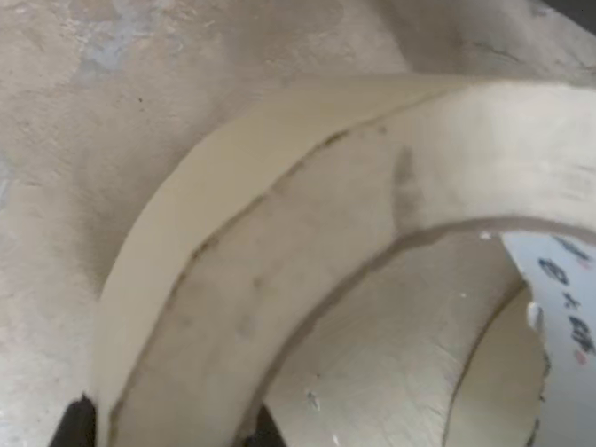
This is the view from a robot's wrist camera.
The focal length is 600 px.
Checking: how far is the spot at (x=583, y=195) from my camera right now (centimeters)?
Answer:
9.7 cm from the camera.
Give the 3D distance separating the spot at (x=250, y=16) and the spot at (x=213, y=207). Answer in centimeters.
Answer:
That's roughly 8.7 cm.
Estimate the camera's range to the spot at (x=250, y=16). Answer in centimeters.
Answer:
It's about 15.4 cm away.
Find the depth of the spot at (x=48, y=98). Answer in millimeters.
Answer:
Approximately 133 mm.
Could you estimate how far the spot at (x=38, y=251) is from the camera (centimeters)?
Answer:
It's 13.8 cm away.
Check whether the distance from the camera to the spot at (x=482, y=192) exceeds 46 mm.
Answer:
yes
